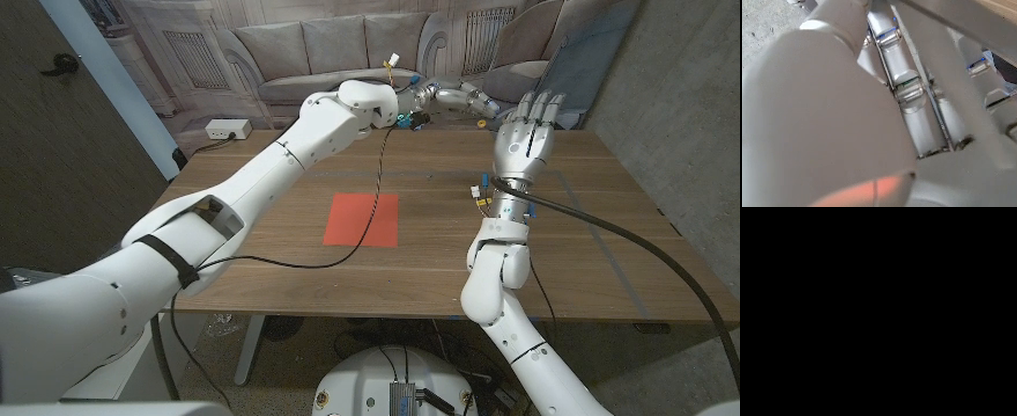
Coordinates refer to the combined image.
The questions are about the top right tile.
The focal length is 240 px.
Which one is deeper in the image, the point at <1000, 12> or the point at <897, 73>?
point at <1000, 12>
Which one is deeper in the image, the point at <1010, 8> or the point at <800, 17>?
point at <800, 17>
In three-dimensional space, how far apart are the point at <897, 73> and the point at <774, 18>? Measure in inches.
24.8
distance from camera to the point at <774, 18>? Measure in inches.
25.5
